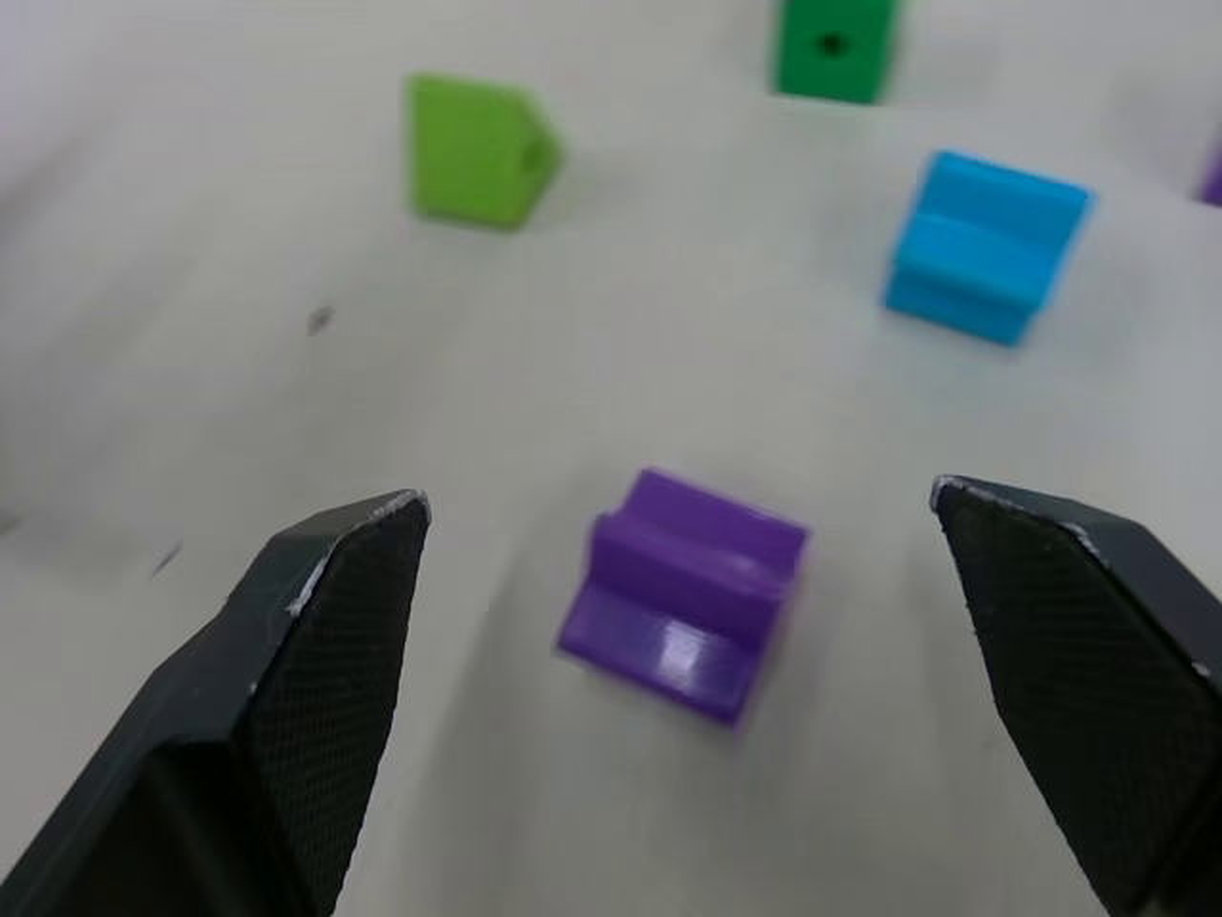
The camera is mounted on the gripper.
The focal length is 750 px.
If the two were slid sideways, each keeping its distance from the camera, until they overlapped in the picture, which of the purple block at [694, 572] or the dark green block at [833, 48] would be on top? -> the purple block
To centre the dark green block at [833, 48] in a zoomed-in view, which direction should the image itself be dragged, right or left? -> left
